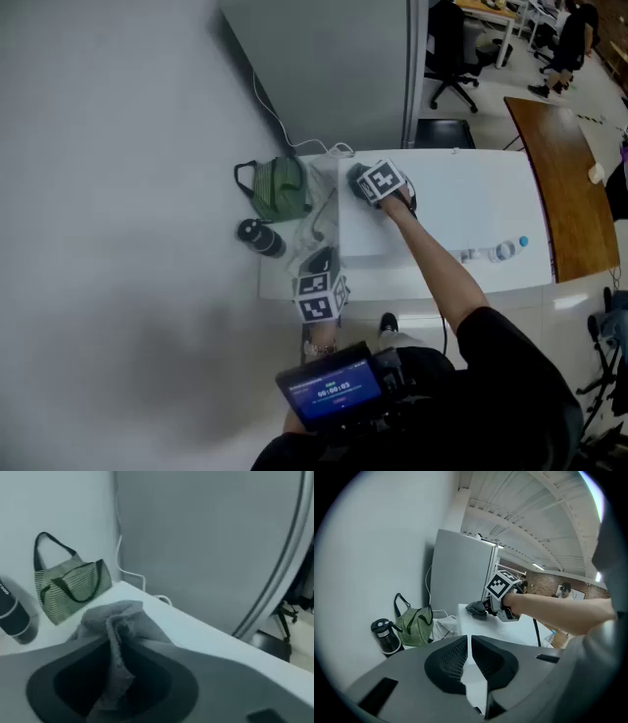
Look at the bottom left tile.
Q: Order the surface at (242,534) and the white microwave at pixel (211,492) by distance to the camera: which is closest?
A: the white microwave at pixel (211,492)
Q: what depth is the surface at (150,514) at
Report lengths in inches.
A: about 15 in
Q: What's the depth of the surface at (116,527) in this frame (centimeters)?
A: about 50 cm
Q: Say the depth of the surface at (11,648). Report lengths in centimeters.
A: about 26 cm
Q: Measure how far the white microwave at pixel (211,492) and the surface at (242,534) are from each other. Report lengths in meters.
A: about 0.14 m
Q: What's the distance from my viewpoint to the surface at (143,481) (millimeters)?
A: about 314 mm
